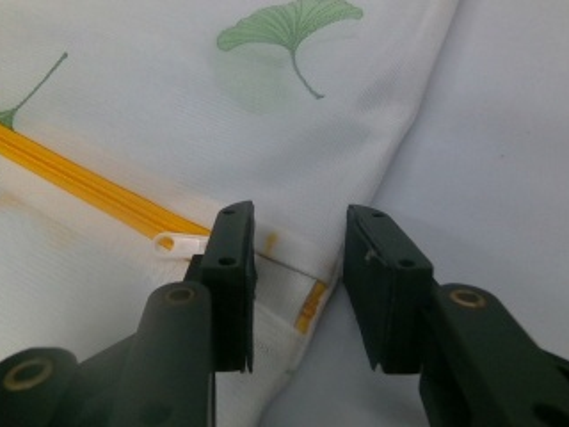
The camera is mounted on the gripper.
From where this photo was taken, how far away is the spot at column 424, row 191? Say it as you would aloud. twelve centimetres
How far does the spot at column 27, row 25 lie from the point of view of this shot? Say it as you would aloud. sixteen centimetres
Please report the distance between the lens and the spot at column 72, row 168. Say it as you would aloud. thirteen centimetres
